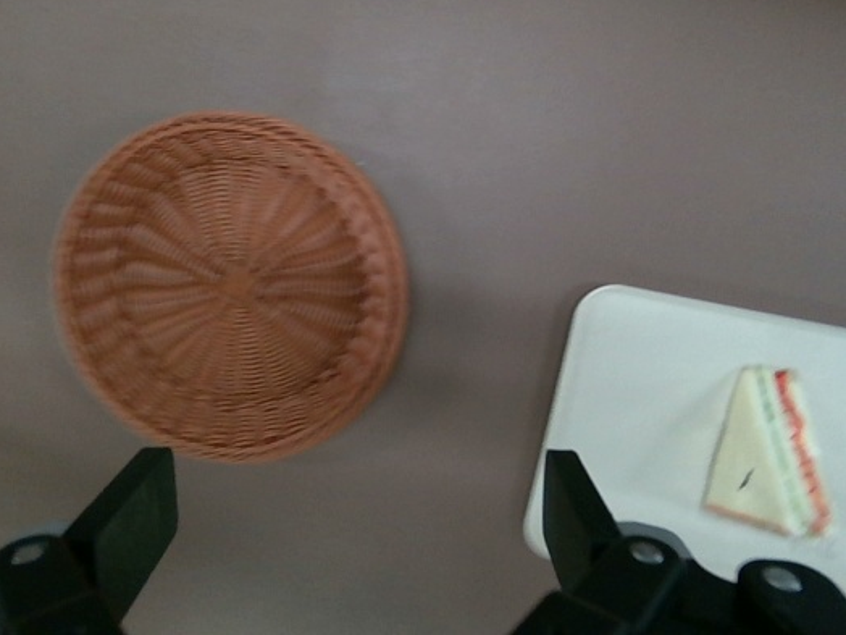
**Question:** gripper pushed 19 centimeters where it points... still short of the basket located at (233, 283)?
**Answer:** yes

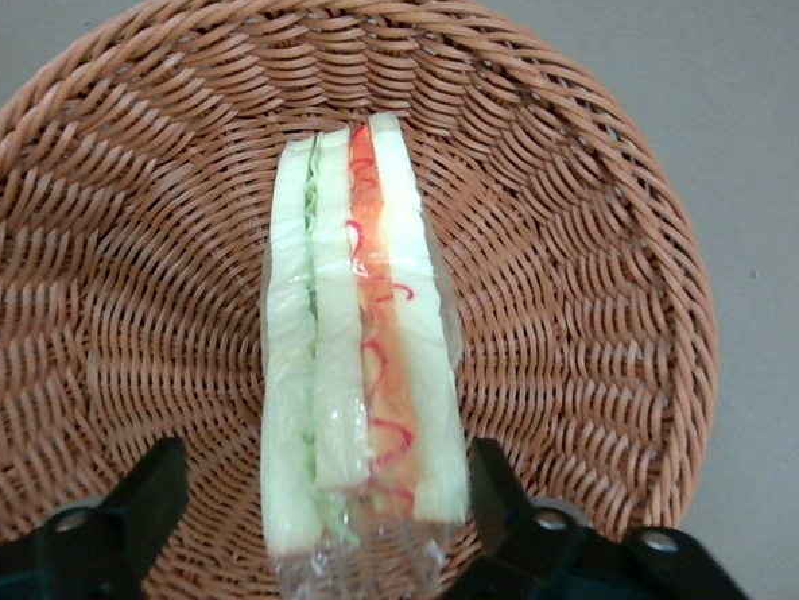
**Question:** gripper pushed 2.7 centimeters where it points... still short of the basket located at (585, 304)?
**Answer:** yes

